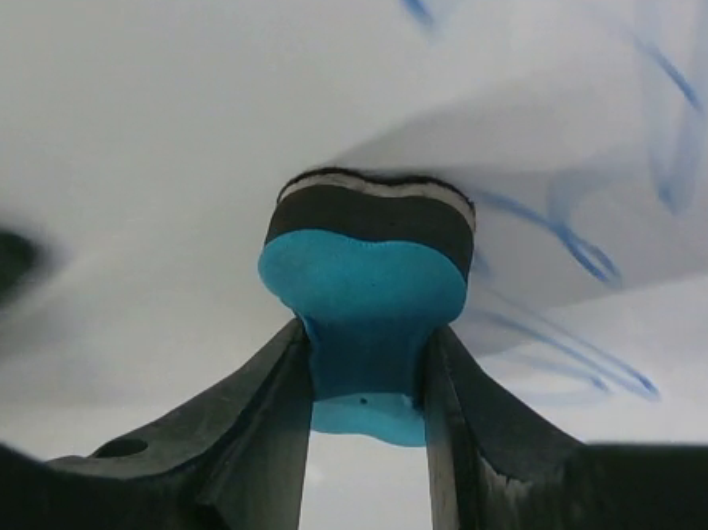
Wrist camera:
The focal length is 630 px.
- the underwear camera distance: not in view
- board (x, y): (156,50)
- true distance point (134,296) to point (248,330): 2.6cm
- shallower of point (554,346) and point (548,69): point (548,69)
